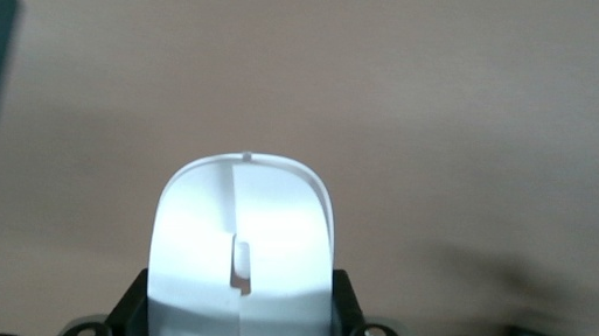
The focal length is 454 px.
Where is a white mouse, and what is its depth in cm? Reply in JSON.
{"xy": [242, 284], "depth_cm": 13.2}
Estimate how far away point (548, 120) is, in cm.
39.2
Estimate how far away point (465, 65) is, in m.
0.381
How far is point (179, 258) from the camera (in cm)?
13.1
